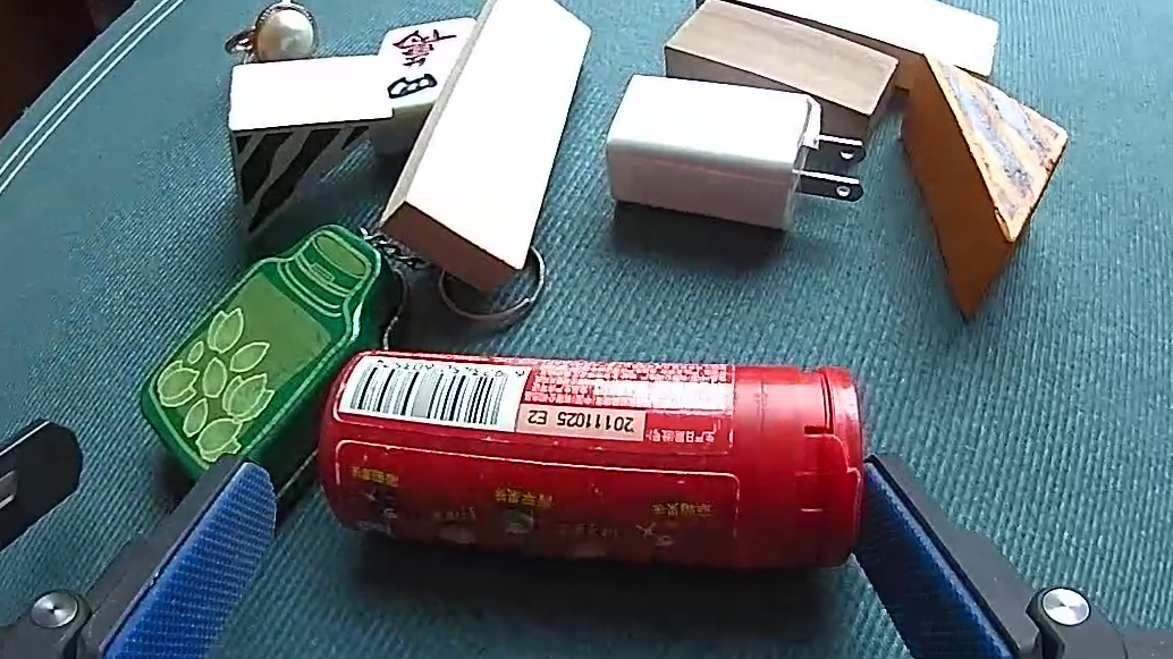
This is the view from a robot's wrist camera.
If the white block at x=884, y=18 stays put and the red tube is nudged sideways toward it, is the red tube nudged left or right?
[1] left [2] right
-> 2
Treating the image as a 2D array with row 0 at the bottom, is the red tube in a lower-numbered row than the white block at x=884, y=18?
[1] no [2] yes
-> 2
A bar sliding in from the right side of the image would reach which one last, the white block at x=884, y=18 or the red tube?
[1] the white block [2] the red tube
-> 2
In a depth visualization where nearer surfaces are drawn brighter, which would appear brighter, the white block at x=884, y=18 or the red tube?
[1] the red tube [2] the white block
-> 1
Pulling a blind down over this picture from the top, which disappears first: the red tube or the white block at x=884, y=18?
[1] the red tube [2] the white block
-> 2
